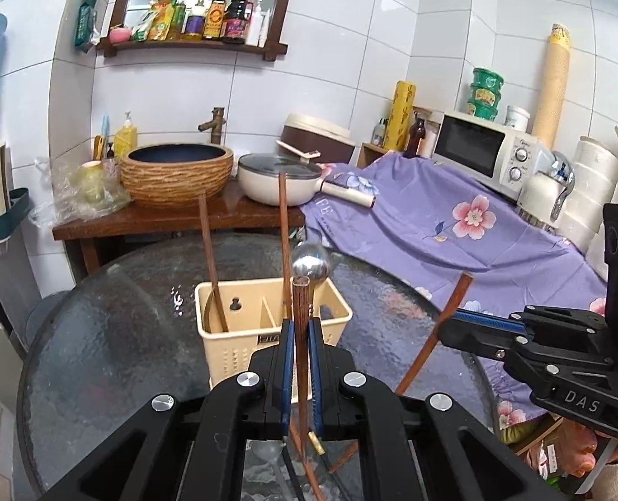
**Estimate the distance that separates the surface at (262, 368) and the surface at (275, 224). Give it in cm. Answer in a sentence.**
The actual distance between the surface at (262, 368) and the surface at (275, 224) is close to 78.0 centimeters.

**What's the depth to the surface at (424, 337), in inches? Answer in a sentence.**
From the lens, the surface at (424, 337) is about 18.7 inches away.

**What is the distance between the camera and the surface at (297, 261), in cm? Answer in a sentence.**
Relative to the camera, the surface at (297, 261) sits at a depth of 30.5 centimeters.

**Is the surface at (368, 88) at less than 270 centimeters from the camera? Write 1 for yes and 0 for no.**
1

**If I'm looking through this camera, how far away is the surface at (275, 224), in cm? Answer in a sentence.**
The distance from the camera to the surface at (275, 224) is 85.2 centimeters.

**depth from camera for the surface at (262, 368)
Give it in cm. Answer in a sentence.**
The surface at (262, 368) sits 8.6 centimeters from the camera.

